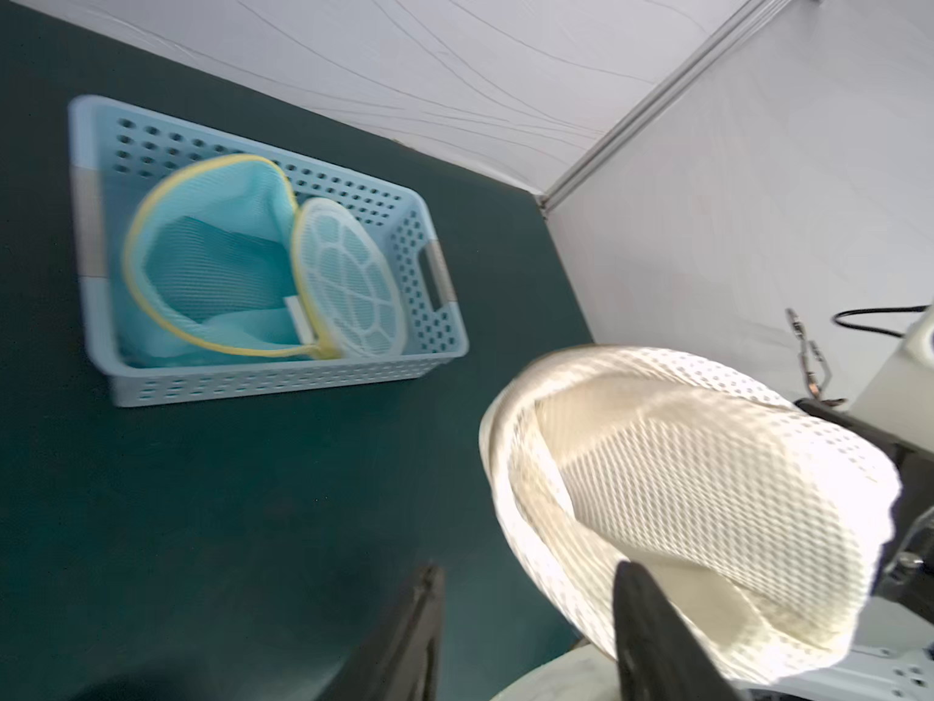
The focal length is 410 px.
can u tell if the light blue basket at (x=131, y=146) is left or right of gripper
Left
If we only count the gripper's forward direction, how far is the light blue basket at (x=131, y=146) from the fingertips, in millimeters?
About 299 mm
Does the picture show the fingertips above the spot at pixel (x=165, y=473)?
No
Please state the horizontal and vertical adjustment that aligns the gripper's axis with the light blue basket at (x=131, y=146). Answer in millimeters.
Left by 317 mm / up by 79 mm
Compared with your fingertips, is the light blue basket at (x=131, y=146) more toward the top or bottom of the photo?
Top
